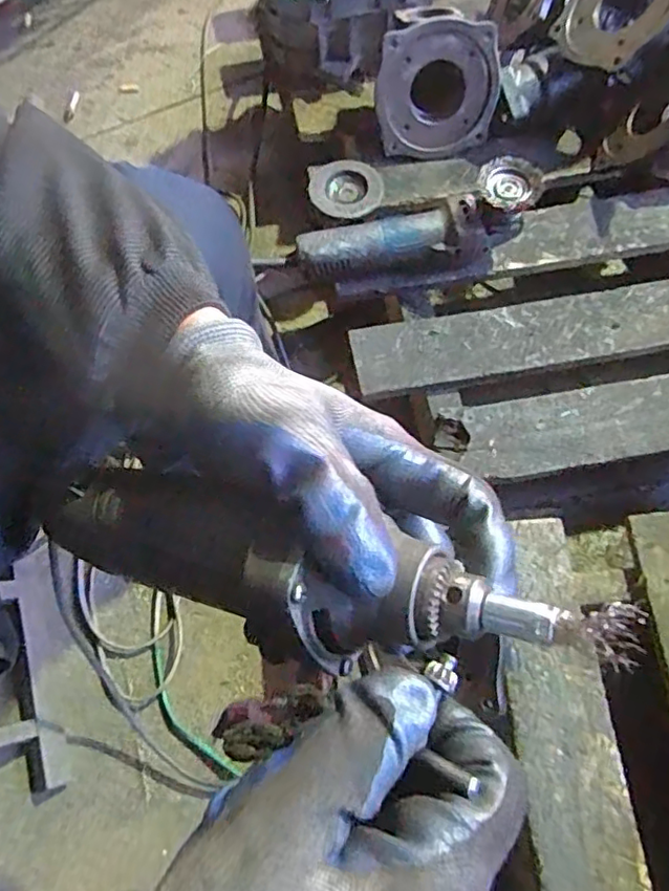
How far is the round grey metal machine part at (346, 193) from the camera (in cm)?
82.0
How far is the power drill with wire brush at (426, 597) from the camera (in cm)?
25.2
